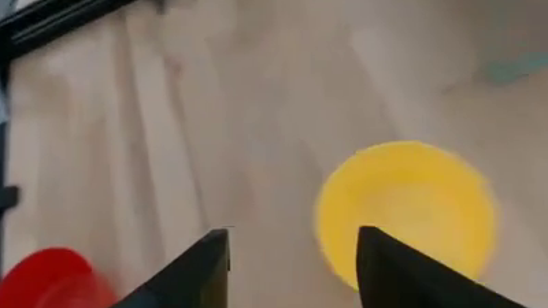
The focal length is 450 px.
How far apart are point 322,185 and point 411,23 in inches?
7.38

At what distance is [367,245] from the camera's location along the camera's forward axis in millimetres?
99

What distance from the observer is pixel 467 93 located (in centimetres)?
39.4

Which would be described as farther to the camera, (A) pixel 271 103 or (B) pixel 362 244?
(A) pixel 271 103

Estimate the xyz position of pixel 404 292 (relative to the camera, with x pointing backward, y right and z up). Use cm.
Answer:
(-7.9, 2.3, -2.5)

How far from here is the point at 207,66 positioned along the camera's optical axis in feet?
1.61

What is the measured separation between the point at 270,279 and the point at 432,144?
0.18m

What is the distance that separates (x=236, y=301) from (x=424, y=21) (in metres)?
0.32

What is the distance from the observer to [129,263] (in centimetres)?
40.3

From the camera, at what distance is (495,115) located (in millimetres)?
378

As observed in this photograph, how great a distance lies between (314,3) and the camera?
1.615 ft

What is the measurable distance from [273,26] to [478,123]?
0.23 m

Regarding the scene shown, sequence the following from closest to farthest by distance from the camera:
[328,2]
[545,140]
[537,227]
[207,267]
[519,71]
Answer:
[207,267]
[537,227]
[545,140]
[519,71]
[328,2]

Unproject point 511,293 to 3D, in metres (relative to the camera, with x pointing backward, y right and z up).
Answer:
(-0.313, 0.164, -0.097)

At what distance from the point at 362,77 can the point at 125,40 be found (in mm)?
304

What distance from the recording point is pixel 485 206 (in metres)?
0.31

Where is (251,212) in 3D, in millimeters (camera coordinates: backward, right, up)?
(-395, -21, -53)

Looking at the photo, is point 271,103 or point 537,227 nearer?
point 537,227

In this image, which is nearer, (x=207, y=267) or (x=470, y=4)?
(x=207, y=267)

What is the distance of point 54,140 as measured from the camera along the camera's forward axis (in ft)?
1.65

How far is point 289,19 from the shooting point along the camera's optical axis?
0.49 m

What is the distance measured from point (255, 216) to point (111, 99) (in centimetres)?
24.1

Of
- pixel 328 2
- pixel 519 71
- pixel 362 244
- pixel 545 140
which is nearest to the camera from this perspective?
pixel 362 244
